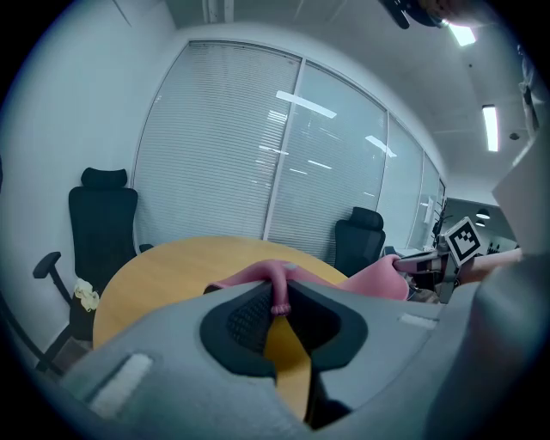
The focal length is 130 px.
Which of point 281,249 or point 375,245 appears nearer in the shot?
point 281,249

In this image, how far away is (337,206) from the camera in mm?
1045

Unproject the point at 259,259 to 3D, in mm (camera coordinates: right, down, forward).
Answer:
(-82, 214, 642)

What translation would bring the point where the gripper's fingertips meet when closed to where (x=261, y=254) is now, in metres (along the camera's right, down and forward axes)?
(-0.083, 0.154, 0.591)

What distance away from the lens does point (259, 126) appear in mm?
794

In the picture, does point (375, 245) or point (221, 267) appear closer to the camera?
point (221, 267)

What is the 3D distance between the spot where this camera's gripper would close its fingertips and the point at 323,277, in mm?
577

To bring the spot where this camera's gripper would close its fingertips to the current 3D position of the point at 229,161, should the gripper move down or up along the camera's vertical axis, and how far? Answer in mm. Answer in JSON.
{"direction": "up", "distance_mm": 427}

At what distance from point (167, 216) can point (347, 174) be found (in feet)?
4.83

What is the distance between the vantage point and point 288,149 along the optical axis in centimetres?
86.9

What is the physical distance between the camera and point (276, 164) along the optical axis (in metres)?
0.87

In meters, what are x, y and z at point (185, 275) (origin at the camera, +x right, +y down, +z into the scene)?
(-0.318, 0.206, 0.382)

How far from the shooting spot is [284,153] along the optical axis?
0.87 metres

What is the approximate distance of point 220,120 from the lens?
2.395ft

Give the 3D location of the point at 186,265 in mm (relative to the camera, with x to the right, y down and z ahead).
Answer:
(-349, 191, 433)

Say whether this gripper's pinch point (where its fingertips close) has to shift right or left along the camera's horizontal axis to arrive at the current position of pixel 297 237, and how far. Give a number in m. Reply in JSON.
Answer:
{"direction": "right", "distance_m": 0.175}

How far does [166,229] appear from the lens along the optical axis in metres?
0.79

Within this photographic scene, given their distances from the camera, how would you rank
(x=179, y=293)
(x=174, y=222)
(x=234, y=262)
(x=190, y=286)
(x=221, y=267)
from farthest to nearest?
1. (x=174, y=222)
2. (x=234, y=262)
3. (x=221, y=267)
4. (x=190, y=286)
5. (x=179, y=293)

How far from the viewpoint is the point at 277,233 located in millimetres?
985

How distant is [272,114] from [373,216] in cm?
117.8

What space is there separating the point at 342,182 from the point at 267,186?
25.13 inches

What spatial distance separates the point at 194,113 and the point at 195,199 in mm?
620

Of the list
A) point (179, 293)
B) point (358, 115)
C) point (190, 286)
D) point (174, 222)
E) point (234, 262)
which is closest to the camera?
point (179, 293)

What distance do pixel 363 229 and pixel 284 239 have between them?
2.337ft

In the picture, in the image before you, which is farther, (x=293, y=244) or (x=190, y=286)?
(x=293, y=244)

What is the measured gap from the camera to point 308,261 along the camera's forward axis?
2.396ft

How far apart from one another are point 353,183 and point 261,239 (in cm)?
92.9
